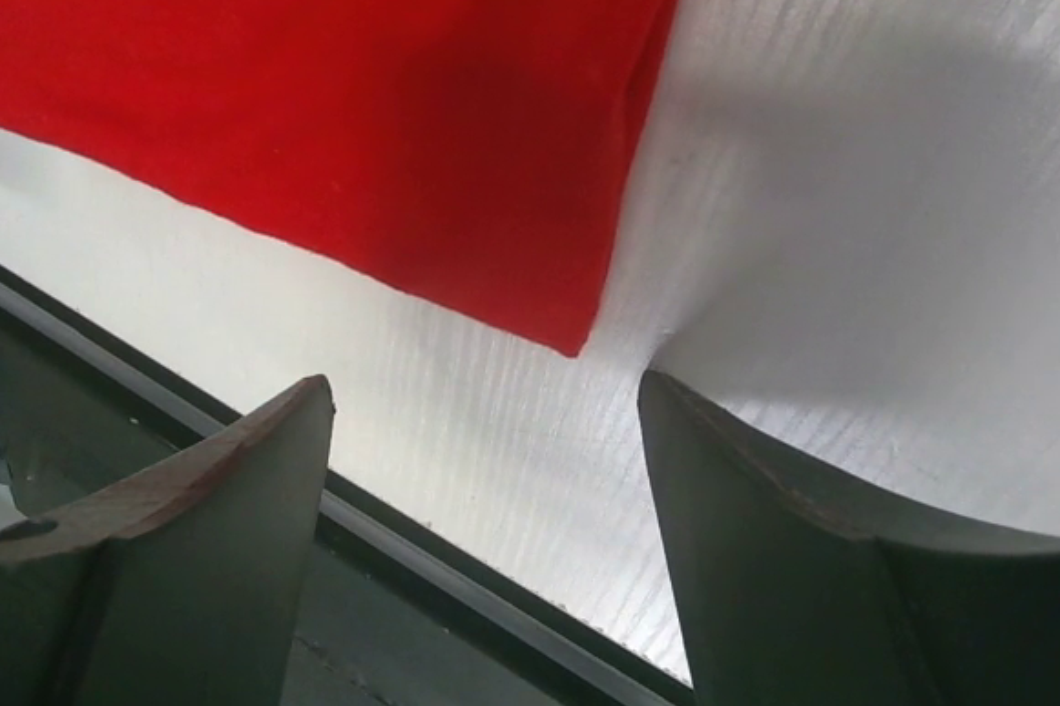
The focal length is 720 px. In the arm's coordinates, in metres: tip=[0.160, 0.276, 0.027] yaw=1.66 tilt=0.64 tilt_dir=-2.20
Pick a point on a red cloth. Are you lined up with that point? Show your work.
Red cloth: pixel (385, 61)
Where the gripper would land if lowered vertically: (524, 344)
Gap right in the image ≈ -0.027 m
Gap up in the image ≈ 0.061 m
Image right, in the arm's axes = (cos(yaw), sin(yaw)) = (cos(1.66), sin(1.66)) = (-0.089, 0.996)
Image up, in the arm's axes = (-sin(yaw), cos(yaw)) = (-0.996, -0.089)
Move = gap right × image right + gap up × image up = -0.027 × (-0.089, 0.996) + 0.061 × (-0.996, -0.089) = (-0.058, -0.032) m
New position = tip + move = (0.160, 0.276) + (-0.058, -0.032) = (0.102, 0.244) m
Length of the move = √((-0.058)² + (-0.032)²) = 0.066 m
Lined up (within 0.02 m)? 0.066 ≥ 0.02, so no
